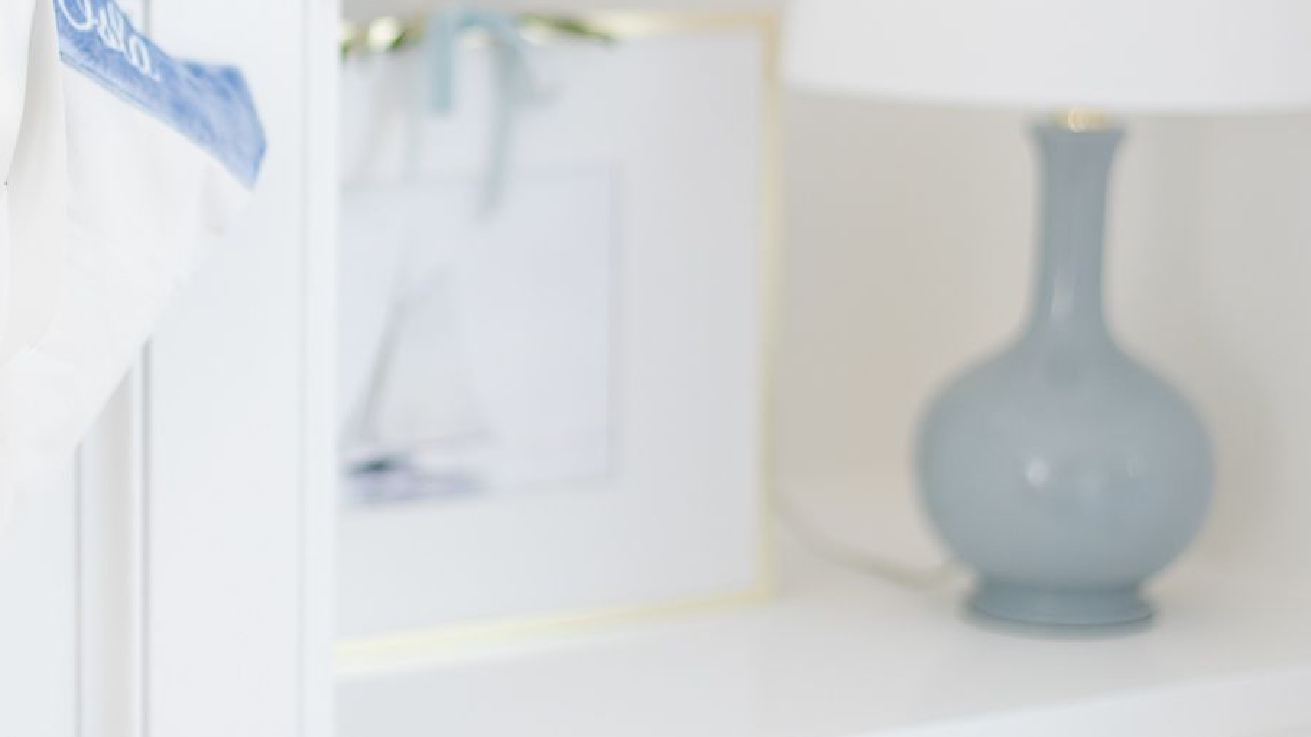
(1) I'm trying to figure out if the white ribbon bow or the light blue ribbon in background is closer to the camera. Which?
Solution: The white ribbon bow
(2) camera to the lamp cord distance pls
A rough figure will do.
Solution: ~2.3m
(3) Calculate the distance from the light blue ribbon in background at (503, 80) to the lamp cord at (865, 555). A rough figure will do.
Solution: ~0.4m
